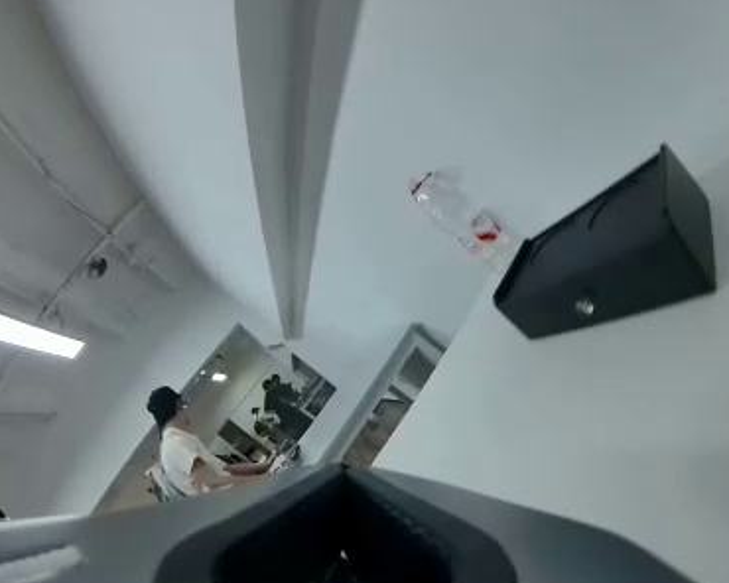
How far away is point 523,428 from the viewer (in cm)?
27.9

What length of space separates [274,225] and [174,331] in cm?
301.4

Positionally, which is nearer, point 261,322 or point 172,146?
point 172,146

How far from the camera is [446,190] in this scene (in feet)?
2.207

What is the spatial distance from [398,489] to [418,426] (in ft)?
1.485

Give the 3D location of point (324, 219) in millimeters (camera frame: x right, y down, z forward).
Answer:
(-153, -279, 1132)

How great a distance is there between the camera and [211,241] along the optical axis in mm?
1851

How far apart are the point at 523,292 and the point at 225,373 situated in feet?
15.884

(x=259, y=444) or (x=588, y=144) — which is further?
(x=259, y=444)

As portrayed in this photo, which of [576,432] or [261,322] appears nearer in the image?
[576,432]

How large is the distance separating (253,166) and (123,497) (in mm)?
4851

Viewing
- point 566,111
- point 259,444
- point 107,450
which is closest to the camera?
point 566,111

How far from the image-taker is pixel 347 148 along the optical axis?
0.776m

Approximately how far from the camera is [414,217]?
83.2 centimetres

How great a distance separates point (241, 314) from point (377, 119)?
335.4 centimetres

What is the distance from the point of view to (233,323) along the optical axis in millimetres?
3485

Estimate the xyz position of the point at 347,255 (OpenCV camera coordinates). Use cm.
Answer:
(-6.9, -15.3, 124.1)

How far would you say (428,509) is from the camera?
0.237 feet

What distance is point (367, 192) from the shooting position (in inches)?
34.06

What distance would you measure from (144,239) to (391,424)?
3062 millimetres

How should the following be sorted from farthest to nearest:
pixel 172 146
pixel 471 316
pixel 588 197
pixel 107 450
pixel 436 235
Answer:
pixel 107 450 → pixel 172 146 → pixel 436 235 → pixel 471 316 → pixel 588 197

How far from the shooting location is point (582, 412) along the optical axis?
223 mm

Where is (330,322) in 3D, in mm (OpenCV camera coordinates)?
(-255, 225, 2179)
